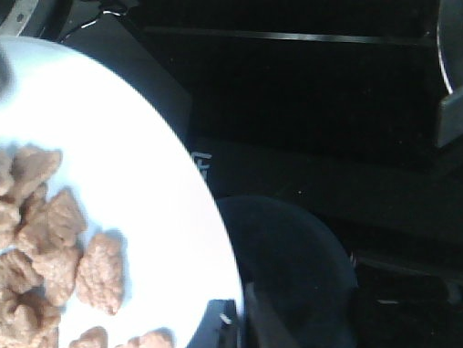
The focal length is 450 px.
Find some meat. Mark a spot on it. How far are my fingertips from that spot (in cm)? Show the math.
Where the fingertips would meet: pixel (243, 332), depth: about 11.7 cm
Meat: pixel (99, 276), depth: about 13.9 cm
Ahead = object depth - fingertip depth = 13.9 - 11.7 = 2.2 cm
Right of the fingertips: about -4.4 cm
Down from the fingertips: about -1.1 cm
Total distance = sqrt(ahead^2 + right^2 + down^2) = sqrt(2.2^2 + (-4.4)^2 + (-1.1)^2) = 5.0 cm
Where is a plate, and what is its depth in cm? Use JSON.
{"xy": [138, 186], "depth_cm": 13.2}
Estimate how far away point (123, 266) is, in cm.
14.1
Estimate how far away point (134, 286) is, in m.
0.140
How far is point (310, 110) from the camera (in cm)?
24.0
